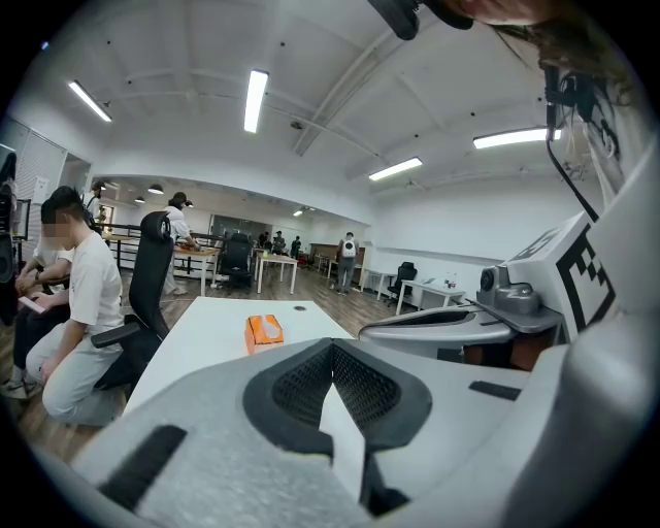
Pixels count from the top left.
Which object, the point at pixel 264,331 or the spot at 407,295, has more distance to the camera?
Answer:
the spot at 407,295
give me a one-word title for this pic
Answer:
Workspace
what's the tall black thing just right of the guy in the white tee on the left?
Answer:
It's the back of a black office chair.
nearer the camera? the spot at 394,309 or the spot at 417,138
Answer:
the spot at 417,138
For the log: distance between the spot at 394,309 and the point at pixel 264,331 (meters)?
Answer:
about 3.60 m
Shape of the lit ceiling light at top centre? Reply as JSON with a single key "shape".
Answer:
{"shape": "long thin rectangle"}
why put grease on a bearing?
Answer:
Grease cuts friction and wear between the moving parts and helps keep out dirt and moisture.
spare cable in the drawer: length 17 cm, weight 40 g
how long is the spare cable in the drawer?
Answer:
The spare cable is 17 cm long.
